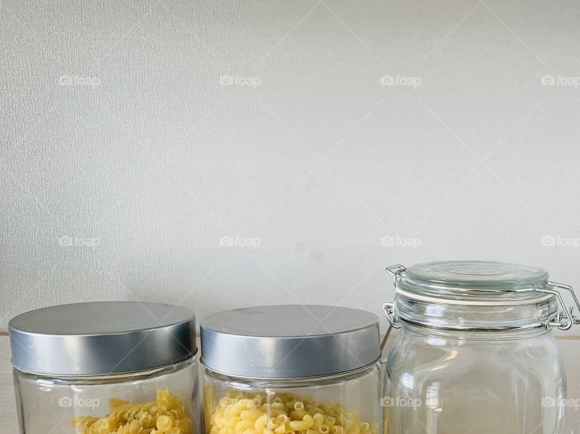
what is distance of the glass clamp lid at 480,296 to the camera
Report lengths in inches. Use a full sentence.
Relative to the camera, the glass clamp lid at 480,296 sits at a depth of 29.4 inches.
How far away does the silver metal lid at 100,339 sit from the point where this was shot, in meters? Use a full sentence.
From the lens, the silver metal lid at 100,339 is about 0.751 meters away.
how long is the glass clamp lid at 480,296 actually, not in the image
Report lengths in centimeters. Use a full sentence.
The span of the glass clamp lid at 480,296 along its longest direction is 11.1 centimeters.
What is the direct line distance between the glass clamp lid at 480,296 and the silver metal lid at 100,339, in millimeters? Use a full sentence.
The distance separating the glass clamp lid at 480,296 and the silver metal lid at 100,339 is roughly 227 millimeters.
